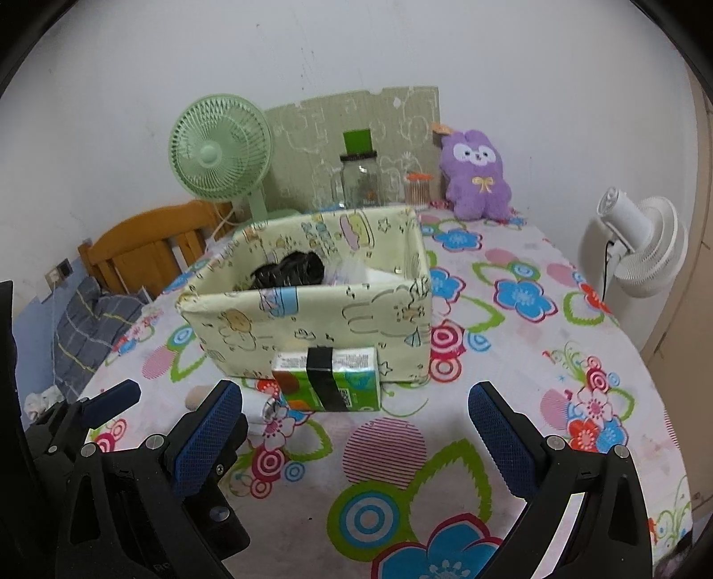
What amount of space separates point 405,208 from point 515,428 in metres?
0.25

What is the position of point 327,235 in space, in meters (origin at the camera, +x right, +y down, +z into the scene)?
(-0.030, -0.078, 0.300)

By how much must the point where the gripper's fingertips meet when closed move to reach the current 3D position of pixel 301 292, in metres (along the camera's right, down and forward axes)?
(-0.034, -0.044, 0.038)

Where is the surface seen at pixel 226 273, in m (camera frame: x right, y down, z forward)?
(-0.129, -0.032, 0.254)

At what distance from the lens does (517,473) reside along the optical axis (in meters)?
0.06

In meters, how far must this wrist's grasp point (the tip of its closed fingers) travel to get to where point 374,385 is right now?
0.05

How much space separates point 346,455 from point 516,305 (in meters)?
0.23

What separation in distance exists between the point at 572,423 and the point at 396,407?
0.15 meters

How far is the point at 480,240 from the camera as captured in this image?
0.41 metres

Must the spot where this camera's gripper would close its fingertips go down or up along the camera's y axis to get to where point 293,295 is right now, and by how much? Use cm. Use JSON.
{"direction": "up", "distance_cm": 4.2}

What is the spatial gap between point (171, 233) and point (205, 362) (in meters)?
0.67

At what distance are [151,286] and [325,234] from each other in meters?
0.94

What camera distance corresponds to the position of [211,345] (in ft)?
0.68

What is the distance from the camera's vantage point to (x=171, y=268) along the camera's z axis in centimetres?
80.3

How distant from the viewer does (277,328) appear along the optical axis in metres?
0.19

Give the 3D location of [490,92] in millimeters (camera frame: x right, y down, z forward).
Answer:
(309, -484, 425)

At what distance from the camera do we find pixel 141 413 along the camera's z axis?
21.4 centimetres

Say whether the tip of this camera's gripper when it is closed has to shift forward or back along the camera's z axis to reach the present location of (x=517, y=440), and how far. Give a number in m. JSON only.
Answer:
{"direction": "back", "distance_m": 0.062}

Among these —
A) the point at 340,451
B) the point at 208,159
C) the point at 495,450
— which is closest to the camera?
the point at 495,450

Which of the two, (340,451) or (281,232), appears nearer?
(340,451)

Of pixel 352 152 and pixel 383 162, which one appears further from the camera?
pixel 383 162

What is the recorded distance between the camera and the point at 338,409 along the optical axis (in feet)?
0.66

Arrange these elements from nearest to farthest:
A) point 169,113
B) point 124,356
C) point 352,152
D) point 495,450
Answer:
1. point 495,450
2. point 124,356
3. point 352,152
4. point 169,113

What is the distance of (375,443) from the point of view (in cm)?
17.9

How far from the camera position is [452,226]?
0.47 meters

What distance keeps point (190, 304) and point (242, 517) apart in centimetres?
16.2

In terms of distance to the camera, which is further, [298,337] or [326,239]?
[326,239]
